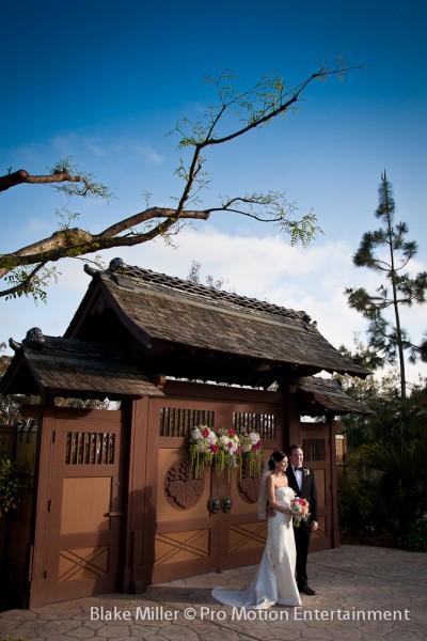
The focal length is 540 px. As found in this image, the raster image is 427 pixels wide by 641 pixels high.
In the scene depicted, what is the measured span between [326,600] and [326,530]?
358 centimetres

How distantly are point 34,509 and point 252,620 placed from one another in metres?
2.81

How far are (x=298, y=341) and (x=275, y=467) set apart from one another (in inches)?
160

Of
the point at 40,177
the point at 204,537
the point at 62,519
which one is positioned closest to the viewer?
the point at 40,177

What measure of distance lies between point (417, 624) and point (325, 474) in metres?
4.46

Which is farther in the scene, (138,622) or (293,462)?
(293,462)

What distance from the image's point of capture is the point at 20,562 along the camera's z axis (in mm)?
6648

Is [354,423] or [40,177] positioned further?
[354,423]

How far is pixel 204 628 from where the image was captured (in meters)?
5.75

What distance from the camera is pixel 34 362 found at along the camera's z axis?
6.61 metres

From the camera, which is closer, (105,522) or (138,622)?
(138,622)

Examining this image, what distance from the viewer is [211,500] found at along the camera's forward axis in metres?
8.16

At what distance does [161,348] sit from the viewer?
24.0 feet

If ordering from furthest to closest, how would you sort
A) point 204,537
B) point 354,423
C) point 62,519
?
point 354,423 > point 204,537 > point 62,519

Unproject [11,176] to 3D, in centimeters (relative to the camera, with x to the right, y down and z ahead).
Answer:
(-171, -121, 454)

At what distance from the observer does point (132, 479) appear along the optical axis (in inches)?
284

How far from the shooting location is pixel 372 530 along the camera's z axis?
39.3ft

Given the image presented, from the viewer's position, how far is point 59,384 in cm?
635

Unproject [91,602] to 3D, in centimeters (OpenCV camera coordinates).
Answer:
(-148, 340, 648)

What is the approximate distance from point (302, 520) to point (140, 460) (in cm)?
232

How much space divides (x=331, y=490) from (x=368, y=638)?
503 cm

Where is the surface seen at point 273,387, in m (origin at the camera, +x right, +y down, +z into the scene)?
(2.52, 2.79, 22.39)

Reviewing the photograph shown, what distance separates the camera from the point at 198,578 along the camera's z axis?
25.3 ft
